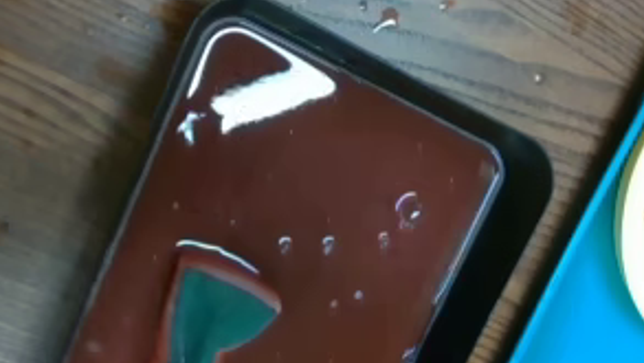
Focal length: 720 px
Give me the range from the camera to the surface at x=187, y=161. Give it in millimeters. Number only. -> 340
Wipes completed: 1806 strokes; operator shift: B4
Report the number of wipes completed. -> 1806 strokes
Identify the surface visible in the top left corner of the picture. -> A wooden tabletop
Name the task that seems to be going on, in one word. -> Cleaning
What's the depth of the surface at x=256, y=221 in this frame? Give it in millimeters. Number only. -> 353
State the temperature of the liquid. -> Can't tell from the photo
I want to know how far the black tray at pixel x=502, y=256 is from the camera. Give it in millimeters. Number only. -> 373
